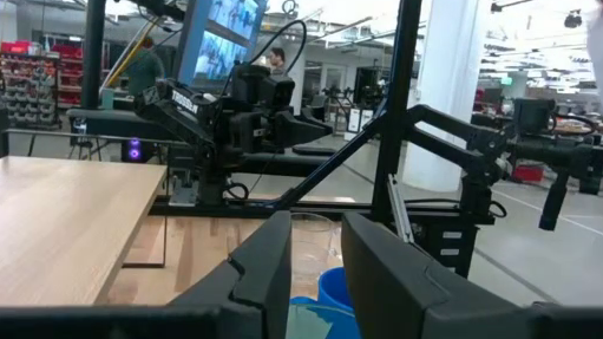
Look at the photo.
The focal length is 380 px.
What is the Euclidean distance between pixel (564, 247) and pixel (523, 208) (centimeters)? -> 69.5 cm.
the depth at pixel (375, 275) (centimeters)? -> 7.7 cm.
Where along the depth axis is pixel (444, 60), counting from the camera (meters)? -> 3.576 m.
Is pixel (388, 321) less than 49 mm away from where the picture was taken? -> No.
